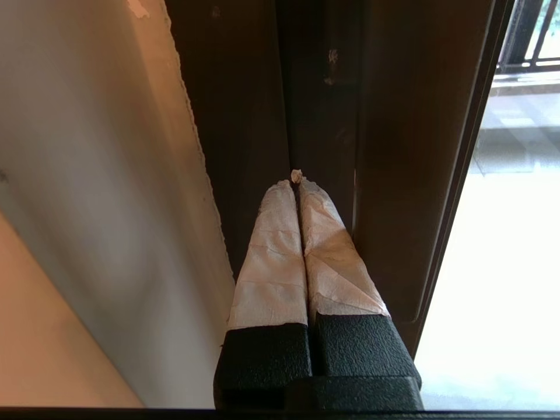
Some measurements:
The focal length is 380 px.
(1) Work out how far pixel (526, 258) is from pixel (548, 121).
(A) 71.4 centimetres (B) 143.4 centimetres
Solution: A
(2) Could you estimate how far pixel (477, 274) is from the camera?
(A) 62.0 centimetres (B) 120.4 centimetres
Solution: B
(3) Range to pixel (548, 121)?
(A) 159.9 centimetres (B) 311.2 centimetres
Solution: A
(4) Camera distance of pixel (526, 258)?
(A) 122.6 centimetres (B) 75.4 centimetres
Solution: A
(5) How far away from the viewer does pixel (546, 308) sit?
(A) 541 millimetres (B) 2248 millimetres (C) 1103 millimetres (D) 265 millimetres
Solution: C
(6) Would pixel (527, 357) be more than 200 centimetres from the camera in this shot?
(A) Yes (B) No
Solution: B
